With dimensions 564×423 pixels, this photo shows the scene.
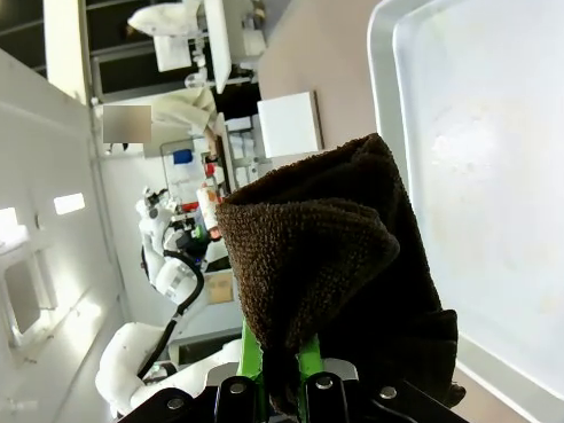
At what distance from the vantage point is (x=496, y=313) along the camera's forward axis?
1.106ft

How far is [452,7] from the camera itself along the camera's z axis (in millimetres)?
318

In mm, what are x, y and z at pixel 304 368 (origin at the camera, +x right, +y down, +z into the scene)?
(6, 43, 109)

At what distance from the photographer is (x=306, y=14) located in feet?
2.25

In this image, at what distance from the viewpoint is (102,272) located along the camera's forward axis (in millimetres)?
5285

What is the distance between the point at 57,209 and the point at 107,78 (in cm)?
314.3

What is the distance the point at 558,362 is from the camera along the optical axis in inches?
10.25

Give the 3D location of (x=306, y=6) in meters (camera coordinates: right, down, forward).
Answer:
(0.046, -0.361, 0.678)

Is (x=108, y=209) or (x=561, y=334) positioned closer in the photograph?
(x=561, y=334)

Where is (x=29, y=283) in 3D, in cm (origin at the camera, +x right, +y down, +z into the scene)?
(-212.7, 60.9, 305.1)

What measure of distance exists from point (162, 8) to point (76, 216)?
2714 mm

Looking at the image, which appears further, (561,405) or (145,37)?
(145,37)

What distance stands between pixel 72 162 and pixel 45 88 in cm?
109.3

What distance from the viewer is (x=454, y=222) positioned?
1.277 ft

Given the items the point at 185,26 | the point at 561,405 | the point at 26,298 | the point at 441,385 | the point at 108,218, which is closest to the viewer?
the point at 441,385

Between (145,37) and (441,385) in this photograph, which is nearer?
(441,385)

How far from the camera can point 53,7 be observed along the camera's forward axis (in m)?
5.38

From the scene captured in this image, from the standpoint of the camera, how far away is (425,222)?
44.3 centimetres

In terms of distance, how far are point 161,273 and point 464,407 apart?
38.85 inches

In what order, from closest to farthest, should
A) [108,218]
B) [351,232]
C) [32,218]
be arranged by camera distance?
[351,232] < [32,218] < [108,218]

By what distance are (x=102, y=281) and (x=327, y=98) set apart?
5.27 metres

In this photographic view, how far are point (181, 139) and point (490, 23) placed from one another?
6.20 m

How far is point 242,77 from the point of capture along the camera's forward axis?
1.93m
